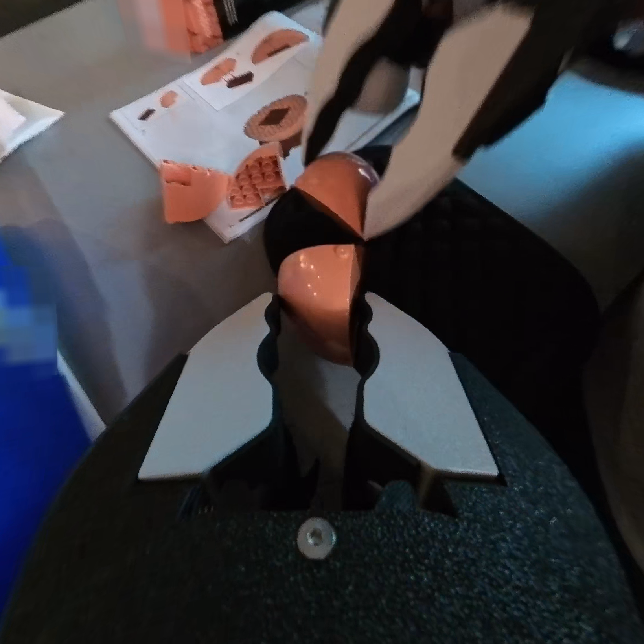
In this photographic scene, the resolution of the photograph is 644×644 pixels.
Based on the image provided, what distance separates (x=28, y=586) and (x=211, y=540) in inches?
1.11

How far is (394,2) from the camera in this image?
0.121 m

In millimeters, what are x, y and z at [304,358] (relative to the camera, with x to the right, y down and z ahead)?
(-10, 21, 175)

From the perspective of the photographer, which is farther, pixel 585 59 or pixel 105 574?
pixel 585 59

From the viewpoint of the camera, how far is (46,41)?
12.25 inches

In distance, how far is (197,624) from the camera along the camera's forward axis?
4.2 centimetres

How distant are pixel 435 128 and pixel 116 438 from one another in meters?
0.143

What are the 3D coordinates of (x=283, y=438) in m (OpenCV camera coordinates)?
(-0.019, 0.058, 0.158)

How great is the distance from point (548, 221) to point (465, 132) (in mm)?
126

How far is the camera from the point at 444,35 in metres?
0.112

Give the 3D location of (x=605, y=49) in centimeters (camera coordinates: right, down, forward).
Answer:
(22.5, -21.6, 25.3)

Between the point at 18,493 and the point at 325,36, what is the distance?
0.214 metres

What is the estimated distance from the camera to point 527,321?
6.31 inches

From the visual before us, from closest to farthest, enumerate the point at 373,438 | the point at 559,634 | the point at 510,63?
the point at 559,634, the point at 373,438, the point at 510,63

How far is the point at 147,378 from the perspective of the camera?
175mm

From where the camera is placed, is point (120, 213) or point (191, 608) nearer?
point (191, 608)

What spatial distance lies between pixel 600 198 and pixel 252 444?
0.260 meters

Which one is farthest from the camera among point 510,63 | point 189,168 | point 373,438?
point 189,168

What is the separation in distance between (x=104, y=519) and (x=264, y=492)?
10.4 centimetres

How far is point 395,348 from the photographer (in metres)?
0.095

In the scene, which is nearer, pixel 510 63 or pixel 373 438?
pixel 373 438

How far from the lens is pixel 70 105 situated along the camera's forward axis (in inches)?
10.66

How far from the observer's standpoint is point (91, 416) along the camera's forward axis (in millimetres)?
164
